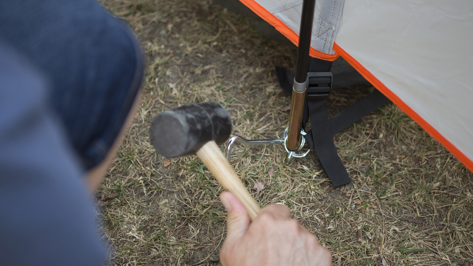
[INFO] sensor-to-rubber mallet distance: 392 mm
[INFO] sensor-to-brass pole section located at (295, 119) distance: 540 mm
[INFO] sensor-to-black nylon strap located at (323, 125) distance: 605 mm
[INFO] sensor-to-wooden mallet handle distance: 394 mm
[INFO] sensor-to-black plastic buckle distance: 560 mm
